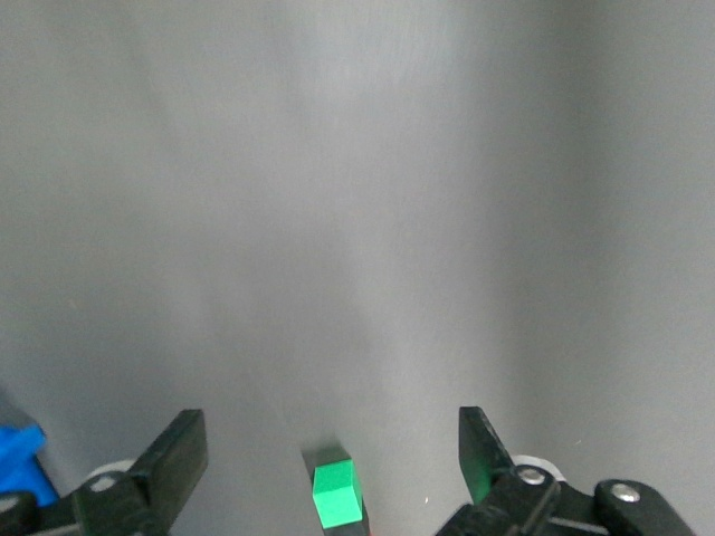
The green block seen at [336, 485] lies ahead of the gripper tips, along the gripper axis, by 19 centimeters.
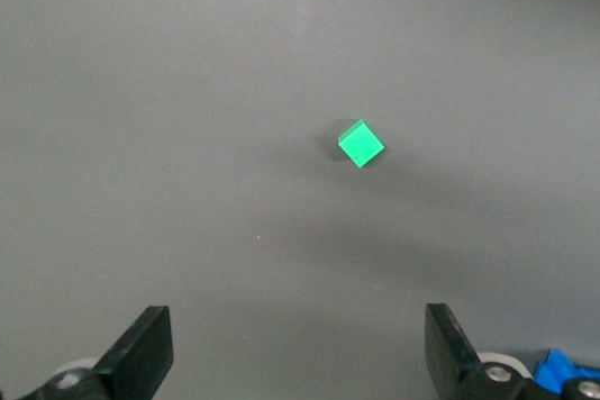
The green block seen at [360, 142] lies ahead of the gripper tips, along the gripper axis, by 33 centimeters.
